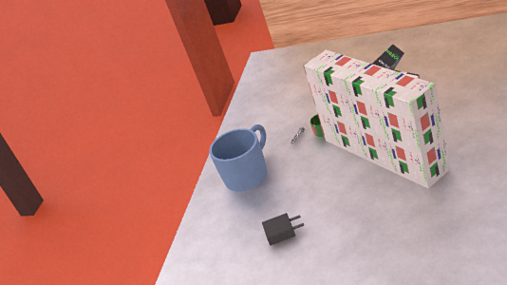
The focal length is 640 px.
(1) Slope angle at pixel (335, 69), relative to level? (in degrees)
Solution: Approximately 1°.
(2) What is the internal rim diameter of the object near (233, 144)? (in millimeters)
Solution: Approximately 75mm.
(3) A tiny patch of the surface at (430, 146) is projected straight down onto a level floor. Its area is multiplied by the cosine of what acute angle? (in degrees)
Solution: Approximately 90°.
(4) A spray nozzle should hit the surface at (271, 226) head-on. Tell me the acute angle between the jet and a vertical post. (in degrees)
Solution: Approximately 0°.
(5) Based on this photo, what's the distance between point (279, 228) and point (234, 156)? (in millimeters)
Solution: Approximately 209mm.
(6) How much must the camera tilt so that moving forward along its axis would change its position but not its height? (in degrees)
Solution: Approximately 35°.
